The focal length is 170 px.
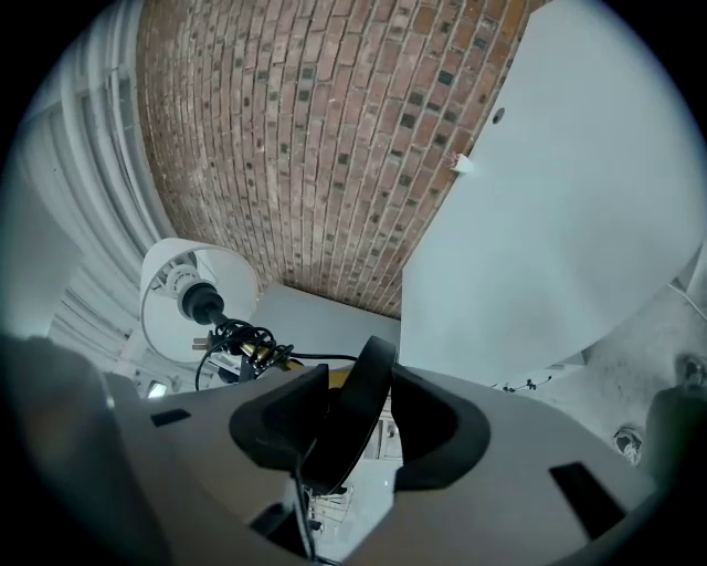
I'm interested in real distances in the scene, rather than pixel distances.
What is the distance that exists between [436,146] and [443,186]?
0.145 metres

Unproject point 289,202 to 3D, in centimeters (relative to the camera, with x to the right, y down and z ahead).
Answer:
(-30.1, -36.6, 69.2)

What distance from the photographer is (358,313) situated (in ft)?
3.504

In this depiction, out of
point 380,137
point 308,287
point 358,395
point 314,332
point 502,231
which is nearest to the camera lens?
point 358,395

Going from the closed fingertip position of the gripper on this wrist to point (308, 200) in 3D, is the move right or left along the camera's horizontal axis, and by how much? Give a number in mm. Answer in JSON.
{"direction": "left", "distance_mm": 198}

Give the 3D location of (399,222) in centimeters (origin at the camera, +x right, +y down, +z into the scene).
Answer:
(18.6, -25.5, 67.4)

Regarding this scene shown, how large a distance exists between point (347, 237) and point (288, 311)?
566mm

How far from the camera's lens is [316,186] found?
61.8 cm

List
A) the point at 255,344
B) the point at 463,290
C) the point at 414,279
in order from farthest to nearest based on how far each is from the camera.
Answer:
the point at 414,279
the point at 463,290
the point at 255,344

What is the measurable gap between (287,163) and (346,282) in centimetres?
70.7

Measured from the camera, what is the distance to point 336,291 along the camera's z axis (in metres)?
1.121

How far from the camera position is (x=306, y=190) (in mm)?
638

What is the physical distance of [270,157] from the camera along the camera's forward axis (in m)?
0.543

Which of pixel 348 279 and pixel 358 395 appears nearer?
pixel 358 395

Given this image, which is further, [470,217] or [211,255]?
[470,217]

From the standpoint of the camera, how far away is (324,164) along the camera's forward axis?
546 millimetres

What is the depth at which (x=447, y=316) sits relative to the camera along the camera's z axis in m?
0.400

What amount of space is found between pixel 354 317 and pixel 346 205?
0.669m

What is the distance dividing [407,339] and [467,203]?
49.9 cm

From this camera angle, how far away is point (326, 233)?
0.787 m

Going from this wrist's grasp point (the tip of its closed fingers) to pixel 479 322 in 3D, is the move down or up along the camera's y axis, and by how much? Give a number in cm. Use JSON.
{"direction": "down", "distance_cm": 2.8}

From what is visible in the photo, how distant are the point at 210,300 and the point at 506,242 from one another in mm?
492

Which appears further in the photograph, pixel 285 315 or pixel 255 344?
pixel 285 315

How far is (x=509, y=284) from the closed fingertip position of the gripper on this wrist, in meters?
0.317

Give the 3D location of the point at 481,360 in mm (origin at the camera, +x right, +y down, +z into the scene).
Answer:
(238, 149, 254)

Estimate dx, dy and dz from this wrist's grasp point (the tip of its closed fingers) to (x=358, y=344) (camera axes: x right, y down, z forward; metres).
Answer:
(0.024, 0.308, 0.830)

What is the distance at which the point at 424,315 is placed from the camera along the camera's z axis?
520 millimetres
